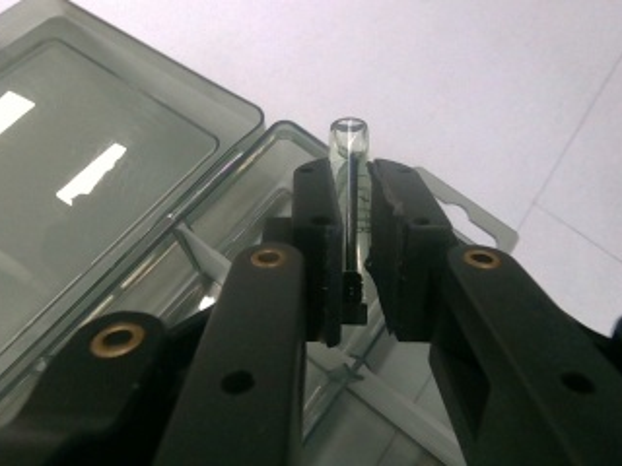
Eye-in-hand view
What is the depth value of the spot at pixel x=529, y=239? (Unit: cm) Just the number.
17.5

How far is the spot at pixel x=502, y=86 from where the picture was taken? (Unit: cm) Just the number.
20.7

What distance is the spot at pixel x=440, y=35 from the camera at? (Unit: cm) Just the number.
21.7

